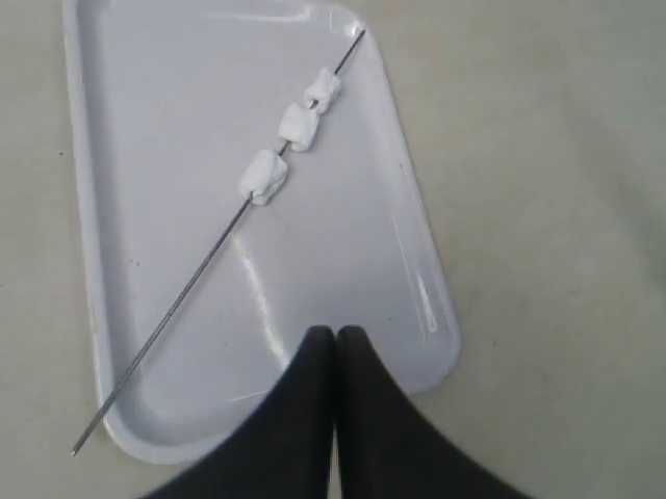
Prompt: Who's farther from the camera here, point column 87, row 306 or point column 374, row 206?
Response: Point column 374, row 206 is further.

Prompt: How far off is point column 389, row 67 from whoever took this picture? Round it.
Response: It's about 0.38 metres away.

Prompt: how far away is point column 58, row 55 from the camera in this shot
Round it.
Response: 0.27 metres.

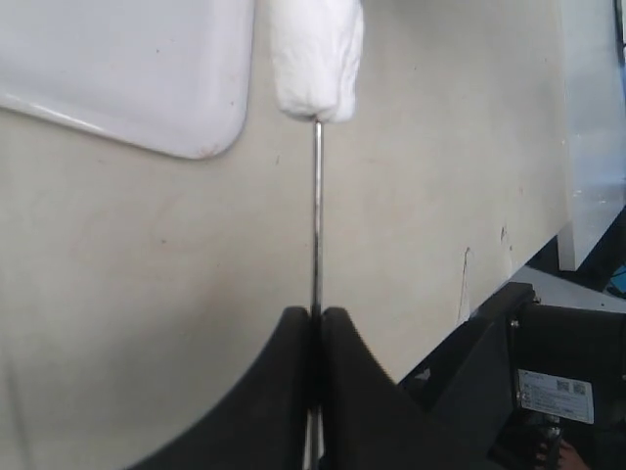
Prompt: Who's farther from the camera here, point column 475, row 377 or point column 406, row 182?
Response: Point column 475, row 377 is further.

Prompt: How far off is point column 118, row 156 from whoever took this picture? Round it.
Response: It's about 0.18 metres away.

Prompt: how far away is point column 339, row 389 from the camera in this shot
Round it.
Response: 0.08 metres.

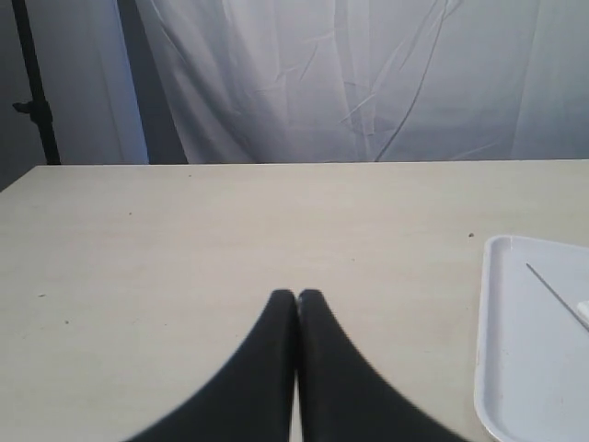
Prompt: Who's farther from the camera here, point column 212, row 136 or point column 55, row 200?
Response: Point column 212, row 136 is further.

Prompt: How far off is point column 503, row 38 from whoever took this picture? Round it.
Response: It's about 0.71 metres away.

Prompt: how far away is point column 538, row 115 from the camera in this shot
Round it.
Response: 0.76 metres.

